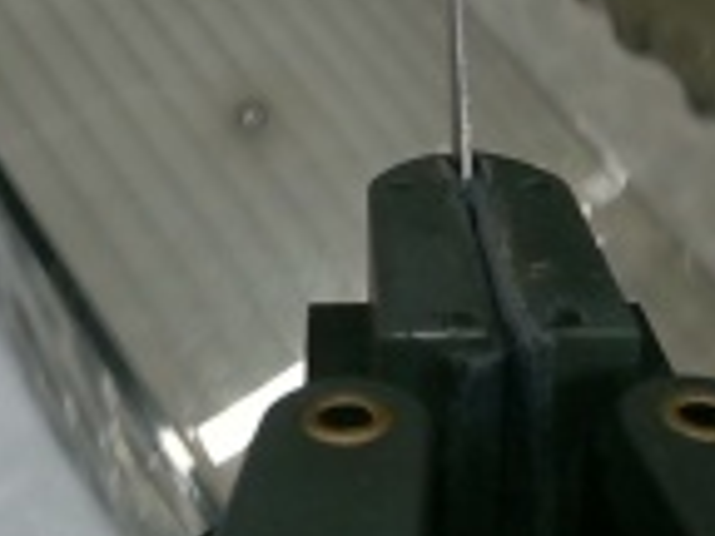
Depth check: is pixel (x=647, y=295) in front of pixel (x=687, y=404) from the camera's point of view? (yes/no) -> no
Pixel (x=62, y=7) — depth? Tell me briefly. -> The camera sees pixel (x=62, y=7) at a depth of 26.3 centimetres.
Which is at a greater distance from the camera, pixel (x=677, y=285) or pixel (x=513, y=528)? Tell me briefly. -> Out of pixel (x=677, y=285) and pixel (x=513, y=528), the one further from the camera is pixel (x=677, y=285).
Estimate the true distance between pixel (x=677, y=285) and pixel (x=652, y=71). Tell me briefly. -> Pixel (x=677, y=285) and pixel (x=652, y=71) are 5.2 centimetres apart.
